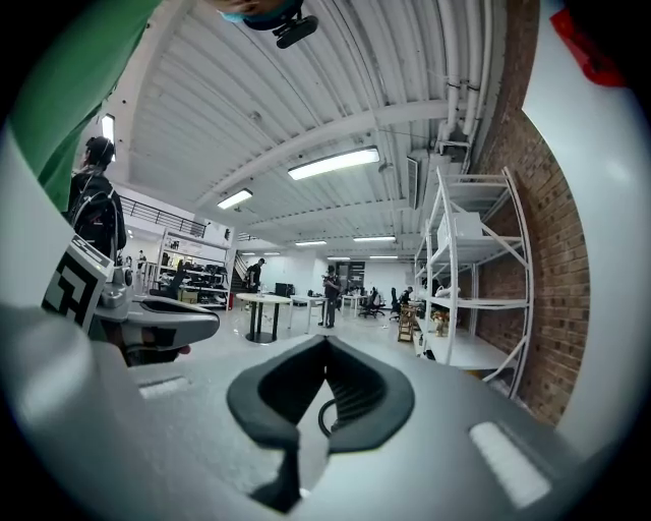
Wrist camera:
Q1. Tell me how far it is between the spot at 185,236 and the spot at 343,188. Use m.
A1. 4.227m

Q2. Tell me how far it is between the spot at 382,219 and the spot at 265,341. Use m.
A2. 3.847m

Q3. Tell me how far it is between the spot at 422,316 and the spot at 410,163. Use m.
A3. 2.452m

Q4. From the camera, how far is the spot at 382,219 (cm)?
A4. 384.4cm

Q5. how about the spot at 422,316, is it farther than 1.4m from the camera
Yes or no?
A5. yes

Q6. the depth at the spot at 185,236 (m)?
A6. 3.268m

